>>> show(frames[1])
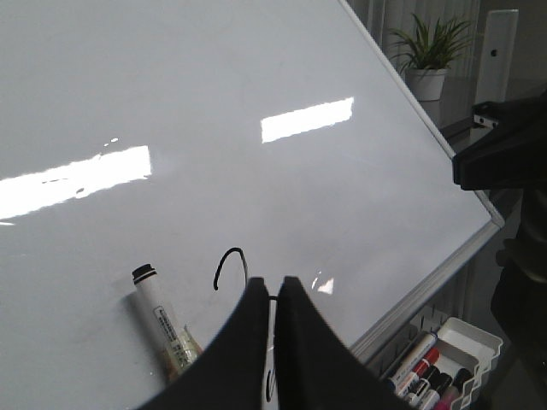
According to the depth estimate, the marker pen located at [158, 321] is 26.7 cm from the camera.
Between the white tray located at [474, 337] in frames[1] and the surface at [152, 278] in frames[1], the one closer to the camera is the surface at [152, 278] in frames[1].
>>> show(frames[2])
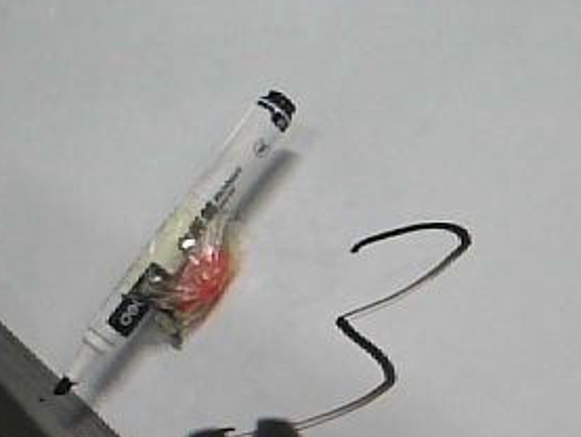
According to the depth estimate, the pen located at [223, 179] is 37.7 cm from the camera.
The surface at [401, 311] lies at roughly 32.9 cm from the camera.
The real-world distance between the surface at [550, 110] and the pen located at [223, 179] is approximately 11.7 cm.
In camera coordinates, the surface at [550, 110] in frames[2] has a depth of 34.5 cm.
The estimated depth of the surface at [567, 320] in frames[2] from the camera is 29.7 cm.
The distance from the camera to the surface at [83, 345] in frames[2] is 36.7 cm.
